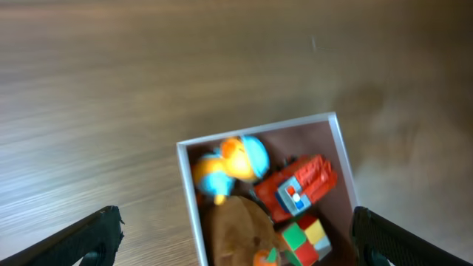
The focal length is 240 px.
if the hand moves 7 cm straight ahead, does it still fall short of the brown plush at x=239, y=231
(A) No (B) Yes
B
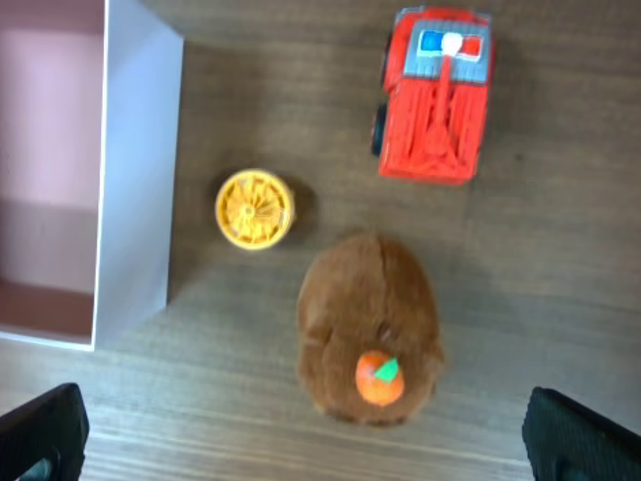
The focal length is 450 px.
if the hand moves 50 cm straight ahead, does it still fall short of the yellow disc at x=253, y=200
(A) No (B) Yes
A
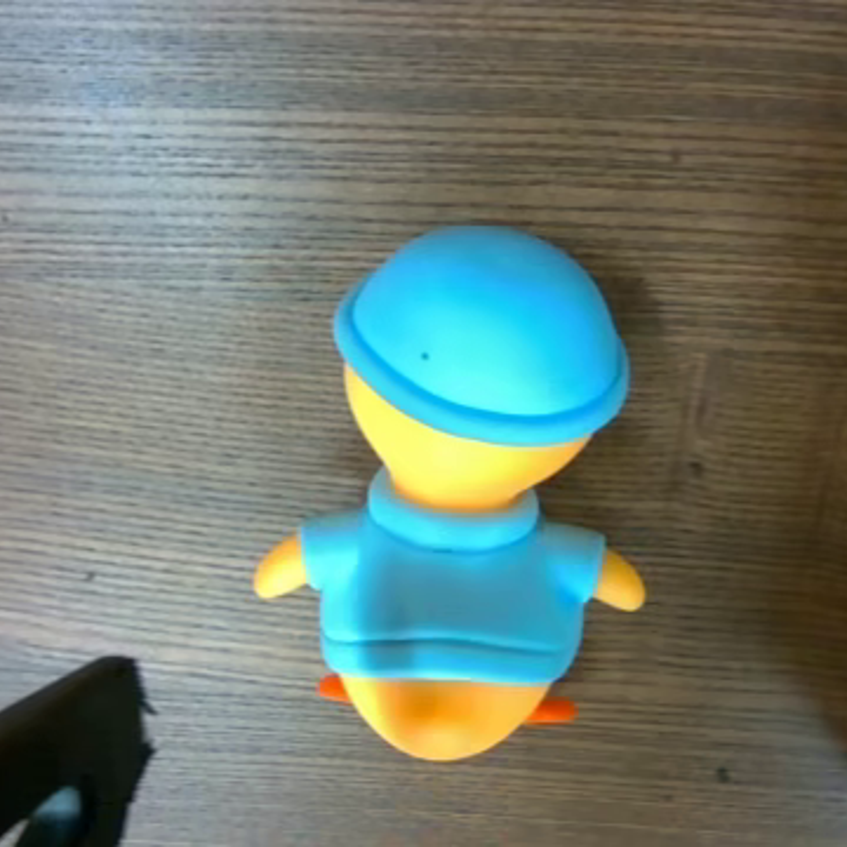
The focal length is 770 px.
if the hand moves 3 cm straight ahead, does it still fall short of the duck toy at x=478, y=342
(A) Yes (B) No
A
